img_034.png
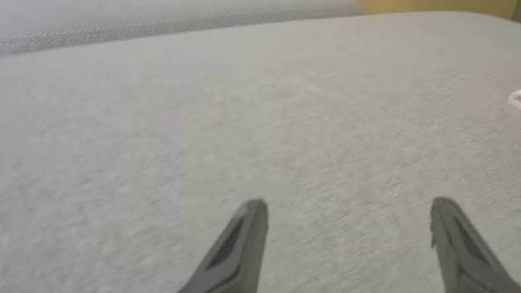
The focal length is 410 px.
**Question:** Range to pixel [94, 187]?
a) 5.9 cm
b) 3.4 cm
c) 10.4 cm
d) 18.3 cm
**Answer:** d)

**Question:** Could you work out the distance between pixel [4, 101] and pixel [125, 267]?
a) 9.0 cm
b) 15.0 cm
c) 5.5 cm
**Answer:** b)

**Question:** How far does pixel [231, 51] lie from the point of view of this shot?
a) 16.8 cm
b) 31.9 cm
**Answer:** b)

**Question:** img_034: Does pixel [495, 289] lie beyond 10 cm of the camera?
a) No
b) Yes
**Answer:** a)

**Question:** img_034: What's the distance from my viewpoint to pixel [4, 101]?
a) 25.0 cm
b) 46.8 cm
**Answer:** a)

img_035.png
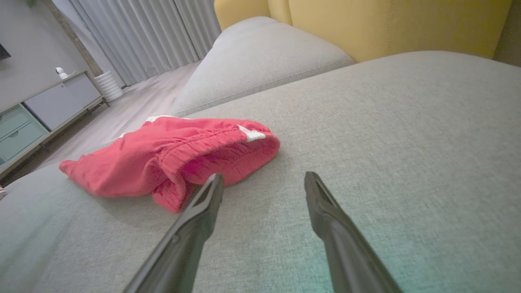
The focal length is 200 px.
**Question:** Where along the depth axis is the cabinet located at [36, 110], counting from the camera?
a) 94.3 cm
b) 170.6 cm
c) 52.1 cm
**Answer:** b)

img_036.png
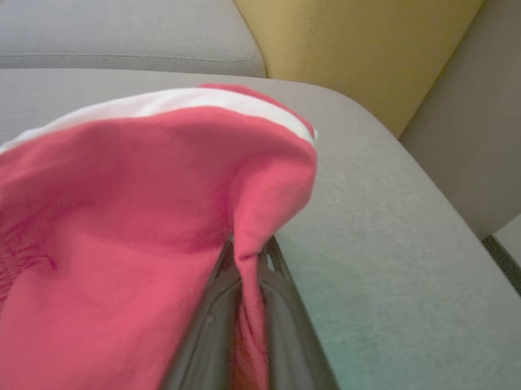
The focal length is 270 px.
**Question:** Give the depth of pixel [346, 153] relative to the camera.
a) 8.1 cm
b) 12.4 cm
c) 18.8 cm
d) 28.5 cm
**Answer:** d)

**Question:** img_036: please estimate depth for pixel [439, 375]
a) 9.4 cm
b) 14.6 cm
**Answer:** b)

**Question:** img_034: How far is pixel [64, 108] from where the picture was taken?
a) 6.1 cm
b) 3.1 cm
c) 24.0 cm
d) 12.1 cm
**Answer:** c)

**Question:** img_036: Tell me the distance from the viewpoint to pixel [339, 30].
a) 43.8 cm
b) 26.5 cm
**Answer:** a)

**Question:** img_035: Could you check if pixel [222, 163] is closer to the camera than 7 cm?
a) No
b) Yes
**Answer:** a)

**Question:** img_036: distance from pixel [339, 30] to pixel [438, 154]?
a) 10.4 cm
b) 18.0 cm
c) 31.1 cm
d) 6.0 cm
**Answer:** c)

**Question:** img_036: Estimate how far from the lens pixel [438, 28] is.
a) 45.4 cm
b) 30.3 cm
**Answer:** a)

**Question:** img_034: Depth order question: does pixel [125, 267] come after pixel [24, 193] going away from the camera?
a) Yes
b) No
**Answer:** b)

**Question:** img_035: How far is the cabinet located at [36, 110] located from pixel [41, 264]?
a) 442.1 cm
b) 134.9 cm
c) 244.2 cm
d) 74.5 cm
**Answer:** c)

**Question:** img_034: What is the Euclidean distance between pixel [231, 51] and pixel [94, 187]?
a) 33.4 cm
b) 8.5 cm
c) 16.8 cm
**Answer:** c)

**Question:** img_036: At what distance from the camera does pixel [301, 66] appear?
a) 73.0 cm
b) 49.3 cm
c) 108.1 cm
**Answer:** b)

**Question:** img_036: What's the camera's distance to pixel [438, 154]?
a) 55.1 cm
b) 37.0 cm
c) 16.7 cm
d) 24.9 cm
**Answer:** a)

